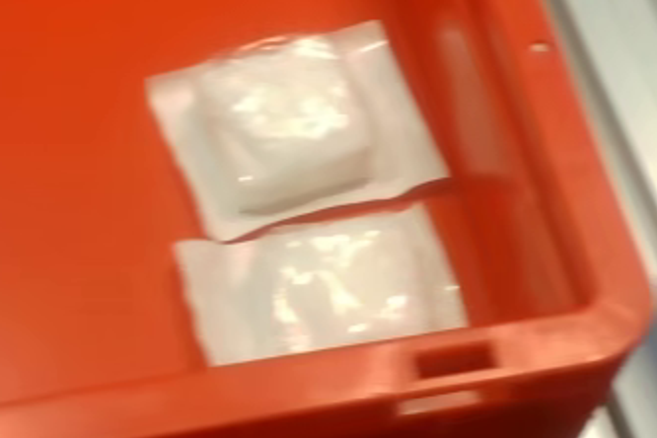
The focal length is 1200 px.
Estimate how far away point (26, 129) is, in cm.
41.6
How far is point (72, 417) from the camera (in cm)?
28.4
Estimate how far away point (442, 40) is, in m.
0.40
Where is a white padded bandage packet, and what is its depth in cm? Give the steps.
Location: (365, 279)
Opposite edges: (190, 305), (449, 264)
Size in pixels = √((449 − 190)² + (305 − 264)²) = 262 px
True size ≈ 8.4 cm
Distance from the camera = focal length × true size ÷ size in pixels = 1200 × 8.4 ÷ 262 = 38.5 cm
